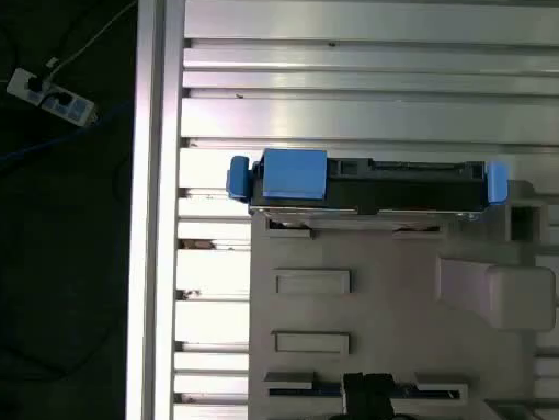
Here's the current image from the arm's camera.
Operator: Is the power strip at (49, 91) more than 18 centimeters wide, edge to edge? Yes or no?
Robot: no
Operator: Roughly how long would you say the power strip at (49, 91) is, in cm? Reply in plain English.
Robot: In real life, the power strip at (49, 91) is about 24.0 centimeters long.
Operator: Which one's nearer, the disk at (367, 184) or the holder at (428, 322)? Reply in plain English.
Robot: Looking at the disk at (367, 184) and the holder at (428, 322), what sits nearer the lens is the disk.
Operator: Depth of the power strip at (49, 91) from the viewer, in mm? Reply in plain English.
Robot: The estimated depth of the power strip at (49, 91) from the camera is 1147 millimeters.
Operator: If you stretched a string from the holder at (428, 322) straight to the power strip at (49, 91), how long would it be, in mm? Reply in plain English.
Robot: The distance of the holder at (428, 322) from the power strip at (49, 91) is about 1247 millimeters.
